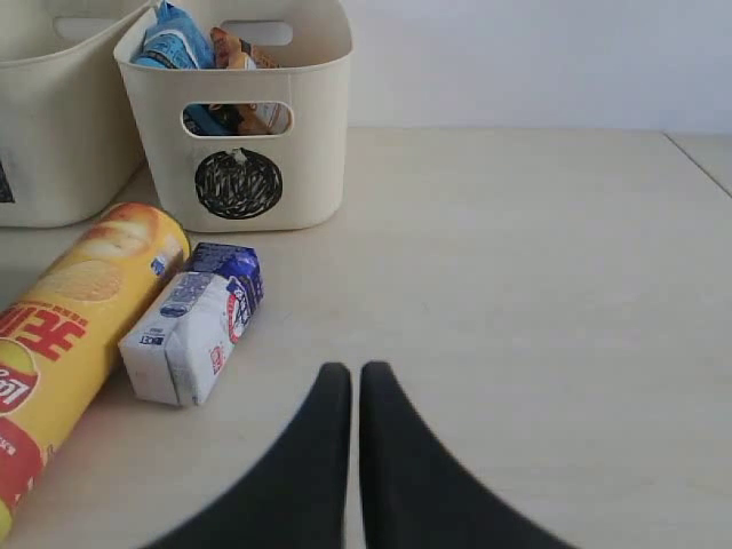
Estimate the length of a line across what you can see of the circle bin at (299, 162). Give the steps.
Physical span ≈ 15.8 cm
Edge pixels: (135, 116), (347, 116)
Apparent span = 347 - 135 = 212 px
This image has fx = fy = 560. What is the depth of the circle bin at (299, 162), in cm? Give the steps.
Depth = focal length * physical span / apparent span = 560 * 15.8 / 212 = 41.7 cm
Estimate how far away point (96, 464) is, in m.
0.30
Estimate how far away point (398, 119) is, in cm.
66.5
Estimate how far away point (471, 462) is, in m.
0.30
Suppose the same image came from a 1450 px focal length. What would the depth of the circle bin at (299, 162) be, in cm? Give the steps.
Depth = focal length * physical span / apparent span = 1450 * 15.8 / 212 = 108.1 cm
